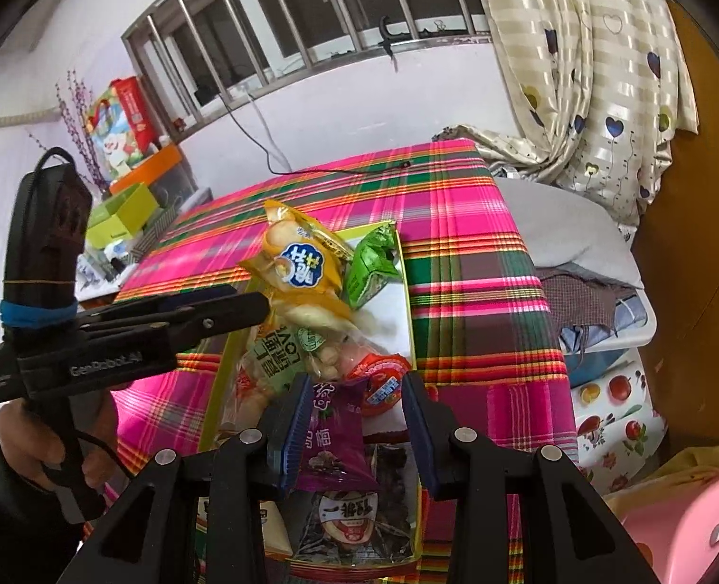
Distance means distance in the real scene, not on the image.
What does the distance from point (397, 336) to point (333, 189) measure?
328 mm

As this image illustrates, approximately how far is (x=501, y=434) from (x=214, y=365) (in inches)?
10.42

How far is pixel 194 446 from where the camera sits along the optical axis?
0.20 meters

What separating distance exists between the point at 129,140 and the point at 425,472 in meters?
1.09

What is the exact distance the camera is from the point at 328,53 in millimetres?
587

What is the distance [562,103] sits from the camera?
0.42m

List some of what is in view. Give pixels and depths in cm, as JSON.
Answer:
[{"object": "purple packet", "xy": [333, 437], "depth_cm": 12.2}, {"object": "cluttered shelf", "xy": [134, 204], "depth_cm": 60.6}, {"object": "round red-lidded cup", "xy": [381, 380], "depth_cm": 16.7}]

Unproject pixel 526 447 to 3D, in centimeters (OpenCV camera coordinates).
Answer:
(10.3, 9.4, 13.8)

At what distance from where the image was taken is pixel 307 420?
0.311 feet

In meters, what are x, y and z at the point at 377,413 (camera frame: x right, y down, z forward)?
(0.012, 0.075, 0.170)

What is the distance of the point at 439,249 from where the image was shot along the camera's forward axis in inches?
11.30

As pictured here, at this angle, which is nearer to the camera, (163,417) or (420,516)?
(420,516)

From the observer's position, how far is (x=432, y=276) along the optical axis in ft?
0.86

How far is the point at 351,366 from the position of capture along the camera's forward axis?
16.6cm

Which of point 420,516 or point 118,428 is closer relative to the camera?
point 420,516

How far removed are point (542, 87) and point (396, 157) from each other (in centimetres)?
39.3

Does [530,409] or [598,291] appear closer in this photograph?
[530,409]

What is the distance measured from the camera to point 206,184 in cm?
90.8
